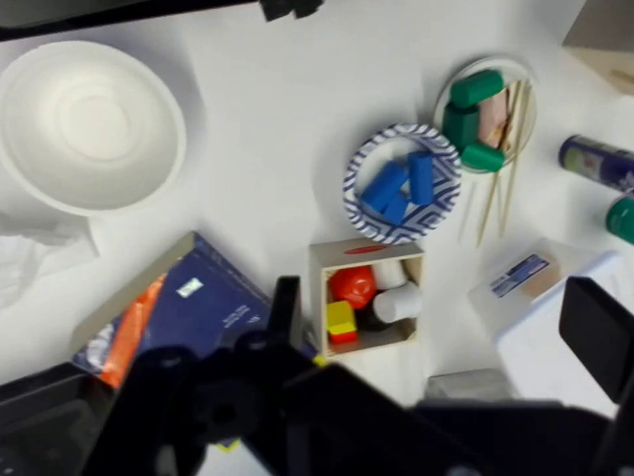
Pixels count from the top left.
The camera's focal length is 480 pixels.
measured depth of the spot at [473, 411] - 94 mm.
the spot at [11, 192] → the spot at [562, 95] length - 666 mm.
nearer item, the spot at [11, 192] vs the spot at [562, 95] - The spot at [11, 192].
